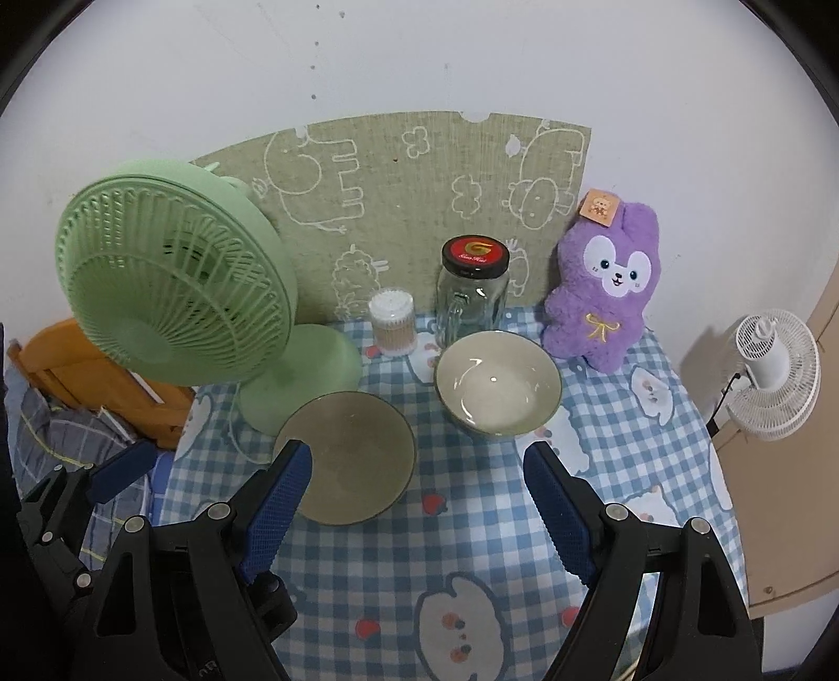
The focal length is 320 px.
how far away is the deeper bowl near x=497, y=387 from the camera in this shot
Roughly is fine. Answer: 34 centimeters
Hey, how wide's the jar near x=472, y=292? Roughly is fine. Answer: 7 centimeters
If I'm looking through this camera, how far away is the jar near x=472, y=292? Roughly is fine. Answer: 32 centimeters
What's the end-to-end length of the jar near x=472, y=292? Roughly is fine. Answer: 11 centimeters
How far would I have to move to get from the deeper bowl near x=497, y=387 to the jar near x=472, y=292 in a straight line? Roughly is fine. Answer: 10 centimeters
